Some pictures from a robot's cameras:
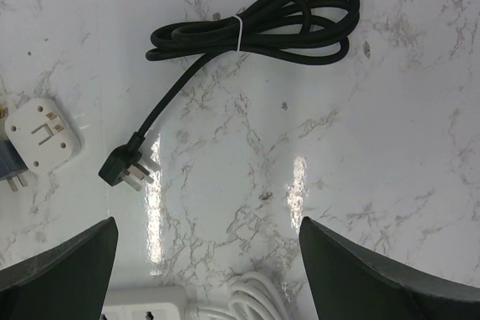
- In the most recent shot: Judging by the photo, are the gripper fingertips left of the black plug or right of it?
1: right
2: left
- 1
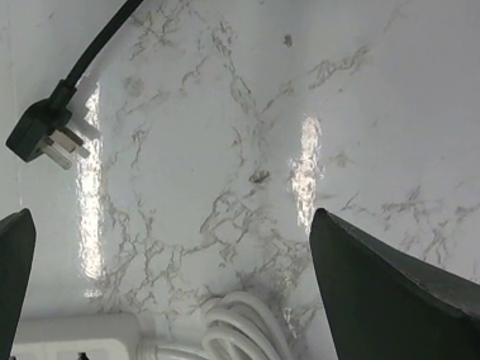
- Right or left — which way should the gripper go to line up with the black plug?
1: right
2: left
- 2
